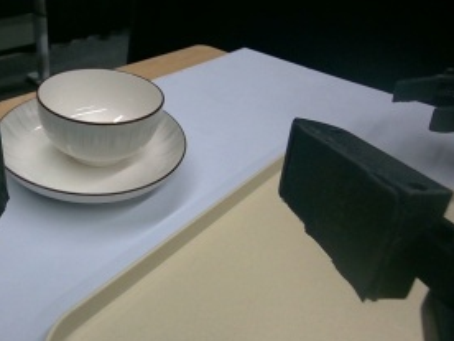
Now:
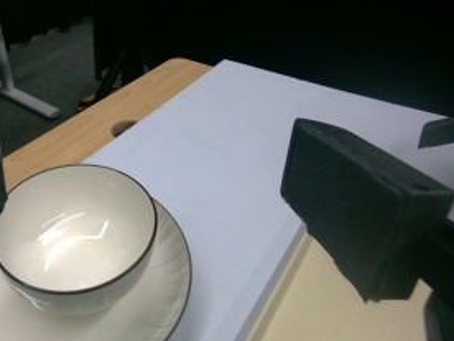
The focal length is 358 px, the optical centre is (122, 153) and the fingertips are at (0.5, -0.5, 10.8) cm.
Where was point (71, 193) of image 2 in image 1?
[100, 91]
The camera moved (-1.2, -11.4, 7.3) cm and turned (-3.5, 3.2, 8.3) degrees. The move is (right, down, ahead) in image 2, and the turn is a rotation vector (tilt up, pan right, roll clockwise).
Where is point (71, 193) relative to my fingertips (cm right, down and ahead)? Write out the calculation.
Same point in image 1: (100, 91)
Lens distortion: small
Without the rotation = (100, 91) rotated by (3.5, -3.2, -8.3) degrees = (69, 73)
Parallax in y = 73 - 193 = -120 px
Pixels from centre = 73 - 153 = -80 px
Depth = (focal length * move down - pixels from centre * move ahead) / parallax = (358 * (-11.4) - (-80) * 7.3) / (-120) = (-4081.2 - (-584)) / (-120) = -3497.2 / (-120) = 29.1 cm
Right of the camera = (x - centre x) * depth / focal length = (71 - 122) * 29.1 / 358 = -4.1 cm
Down from the camera = (y - centre y) * depth / focal length = (193 - 153) * 29.1 / 358 = 3.3 cm
Offset = (right, down, depth) - fingertips = (-4.1, 3.3, 29.1) - (0.5, -0.5, 10.8) = (-4.6, 3.8, 18.3) cm
Would closing now pinch that exact spot? no
